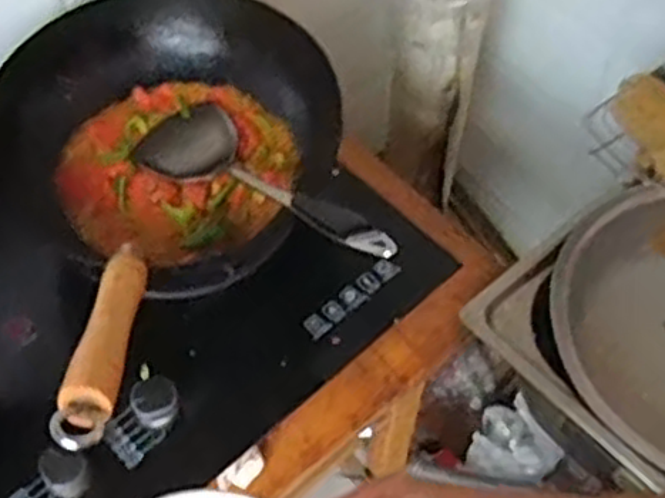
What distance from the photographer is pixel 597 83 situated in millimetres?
1238

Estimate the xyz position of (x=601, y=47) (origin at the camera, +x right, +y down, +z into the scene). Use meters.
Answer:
(0.353, -0.264, 1.184)

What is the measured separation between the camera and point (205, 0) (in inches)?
34.42

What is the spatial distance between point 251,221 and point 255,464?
23.2 centimetres

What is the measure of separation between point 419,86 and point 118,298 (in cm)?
68.7

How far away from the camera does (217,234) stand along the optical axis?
31.50 inches

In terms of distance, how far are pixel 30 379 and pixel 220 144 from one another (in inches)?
11.09

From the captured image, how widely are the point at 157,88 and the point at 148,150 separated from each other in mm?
85

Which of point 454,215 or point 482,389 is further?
point 454,215

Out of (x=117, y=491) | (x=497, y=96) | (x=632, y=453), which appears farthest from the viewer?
(x=497, y=96)

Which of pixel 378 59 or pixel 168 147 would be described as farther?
pixel 378 59

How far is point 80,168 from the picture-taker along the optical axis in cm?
83.5

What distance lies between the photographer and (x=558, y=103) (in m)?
1.322

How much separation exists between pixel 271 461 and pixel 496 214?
0.880 meters

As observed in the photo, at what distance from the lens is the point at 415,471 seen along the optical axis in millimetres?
1291

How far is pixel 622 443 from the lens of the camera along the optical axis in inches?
33.06

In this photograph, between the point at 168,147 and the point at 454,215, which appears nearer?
the point at 168,147

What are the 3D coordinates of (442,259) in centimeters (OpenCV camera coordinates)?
(11.0, 1.1, 89.3)

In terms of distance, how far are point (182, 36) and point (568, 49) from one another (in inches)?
22.88

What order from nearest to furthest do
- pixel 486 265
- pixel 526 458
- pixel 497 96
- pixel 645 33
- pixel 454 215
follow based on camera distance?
1. pixel 486 265
2. pixel 645 33
3. pixel 526 458
4. pixel 497 96
5. pixel 454 215

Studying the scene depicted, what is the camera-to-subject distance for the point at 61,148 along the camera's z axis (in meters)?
0.854

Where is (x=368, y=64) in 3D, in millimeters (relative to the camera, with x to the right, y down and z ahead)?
(51, -265, 1287)

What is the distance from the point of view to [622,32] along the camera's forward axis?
1140 millimetres
